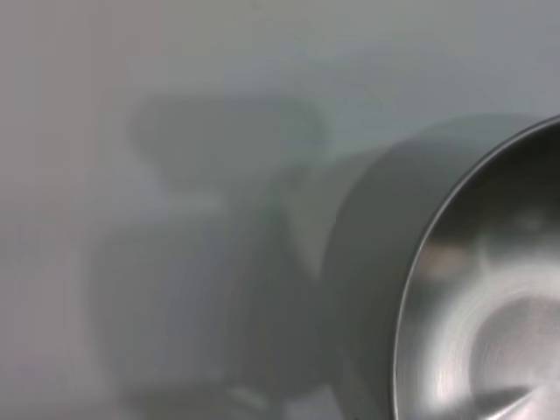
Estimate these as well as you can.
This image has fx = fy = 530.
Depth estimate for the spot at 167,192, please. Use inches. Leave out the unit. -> 10.4
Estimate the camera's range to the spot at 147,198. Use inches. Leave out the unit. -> 10.3
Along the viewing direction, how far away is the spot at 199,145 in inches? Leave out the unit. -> 10.6
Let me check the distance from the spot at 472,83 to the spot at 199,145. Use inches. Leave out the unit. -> 6.1
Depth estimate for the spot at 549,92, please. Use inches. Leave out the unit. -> 11.8
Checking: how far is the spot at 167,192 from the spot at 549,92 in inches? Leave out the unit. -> 8.5
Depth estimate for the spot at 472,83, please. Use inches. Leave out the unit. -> 11.6
